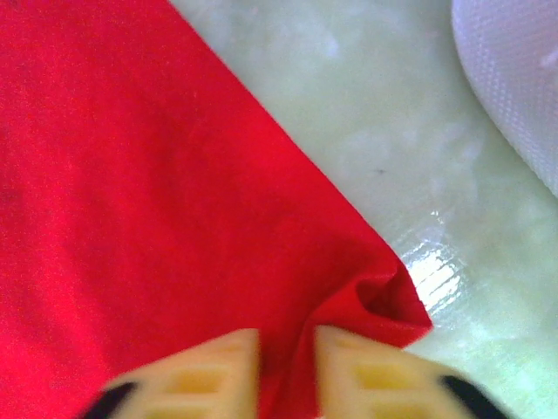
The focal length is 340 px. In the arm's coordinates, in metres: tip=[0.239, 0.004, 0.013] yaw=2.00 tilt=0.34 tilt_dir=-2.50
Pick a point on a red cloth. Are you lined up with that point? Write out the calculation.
Red cloth: pixel (169, 223)
Going straight down, the gripper lands at: (287, 343)
Offset right in the picture ≈ -0.031 m
Offset up in the picture ≈ 0.034 m
Picture right, in the arm's axes = (cos(yaw), sin(yaw)) = (cos(2.00), sin(2.00)) = (-0.416, 0.909)
Picture up, in the arm's axes = (-sin(yaw), cos(yaw)) = (-0.909, -0.416)
Move = offset right × picture right + offset up × picture up = -0.031 × (-0.416, 0.909) + 0.034 × (-0.909, -0.416) = (-0.018, -0.042) m
Target = tip + move = (0.239, 0.004) + (-0.018, -0.042) = (0.221, -0.038) m
Length of the move = √((-0.018)² + (-0.042)²) = 0.046 m
Lined up (within 0.02 m)? 0.046 ≥ 0.02, so no
